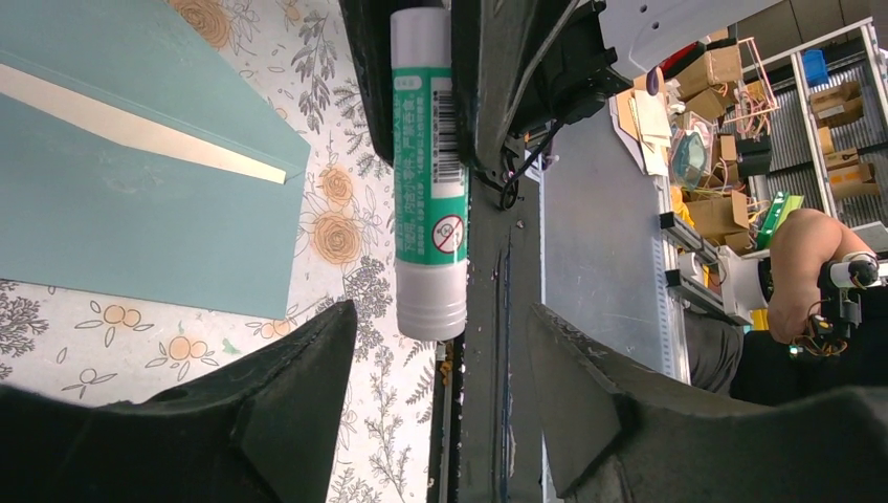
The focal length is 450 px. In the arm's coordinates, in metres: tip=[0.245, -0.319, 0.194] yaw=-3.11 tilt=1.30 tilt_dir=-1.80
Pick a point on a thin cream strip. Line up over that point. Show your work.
Thin cream strip: at (125, 128)
Where the gripper would land: (240, 356)
Error right in the image ≈ -0.084 m
Error up in the image ≈ 0.119 m
Image right, in the arm's axes = (cos(yaw), sin(yaw)) = (cos(-3.11), sin(-3.11)) = (-1.000, -0.032)
Image up, in the arm's axes = (-sin(yaw), cos(yaw)) = (0.032, -1.000)
Move = error right · image right + error up · image up = -0.084 · (-1.000, -0.032) + 0.119 · (0.032, -1.000) = (0.088, -0.116) m
New position = tip + move = (0.245, -0.319) + (0.088, -0.116) = (0.333, -0.435) m
Distance to move = √(0.088² + (-0.116)²) = 0.146 m
Lined up already (within 0.02 m)? 0.146 ≥ 0.02, so no
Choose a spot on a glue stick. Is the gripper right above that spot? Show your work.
Glue stick: at (429, 173)
Where the gripper would land: (240, 356)
Error right in the image ≈ -0.037 m (as if seen from straight overhead; perspective puts the point's pixel right of the landing spot)
Error up in the image ≈ 0.021 m
Image right, in the arm's axes = (cos(yaw), sin(yaw)) = (cos(-3.11), sin(-3.11)) = (-1.000, -0.032)
Image up, in the arm's axes = (-sin(yaw), cos(yaw)) = (0.032, -1.000)
Move = error right · image right + error up · image up = -0.037 · (-1.000, -0.032) + 0.021 · (0.032, -1.000) = (0.038, -0.020) m
New position = tip + move = (0.245, -0.319) + (0.038, -0.020) = (0.283, -0.339) m
Distance to move = √(0.038² + (-0.020)²) = 0.043 m
Lined up (within 0.02 m)? 0.043 ≥ 0.02, so no
